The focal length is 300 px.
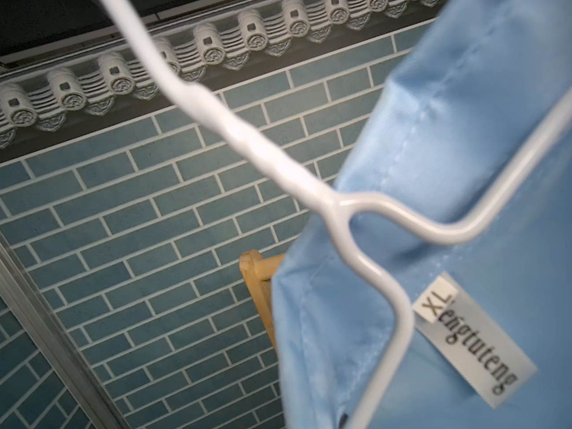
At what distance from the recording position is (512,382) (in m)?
0.082

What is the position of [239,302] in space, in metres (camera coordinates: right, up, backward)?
(-0.092, -0.172, -0.617)

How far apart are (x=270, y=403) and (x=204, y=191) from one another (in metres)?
0.475

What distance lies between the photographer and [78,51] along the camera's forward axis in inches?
21.42

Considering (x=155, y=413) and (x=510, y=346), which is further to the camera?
(x=155, y=413)

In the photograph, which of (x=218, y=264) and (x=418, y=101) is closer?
(x=418, y=101)

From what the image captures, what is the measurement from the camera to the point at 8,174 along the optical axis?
0.527 metres

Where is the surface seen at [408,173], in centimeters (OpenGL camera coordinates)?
(2.9, 0.9, -6.8)

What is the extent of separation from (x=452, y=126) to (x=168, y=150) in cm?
55.0

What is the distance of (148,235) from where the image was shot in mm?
569

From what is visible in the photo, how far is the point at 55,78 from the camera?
0.525m

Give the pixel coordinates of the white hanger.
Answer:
(338, 201)

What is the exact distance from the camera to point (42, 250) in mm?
542

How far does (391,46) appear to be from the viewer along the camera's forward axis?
1.941ft

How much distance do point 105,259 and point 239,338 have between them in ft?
0.922

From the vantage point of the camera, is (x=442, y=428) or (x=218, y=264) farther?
(x=218, y=264)

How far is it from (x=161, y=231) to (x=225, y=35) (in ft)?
1.123

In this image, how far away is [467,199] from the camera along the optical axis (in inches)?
2.68
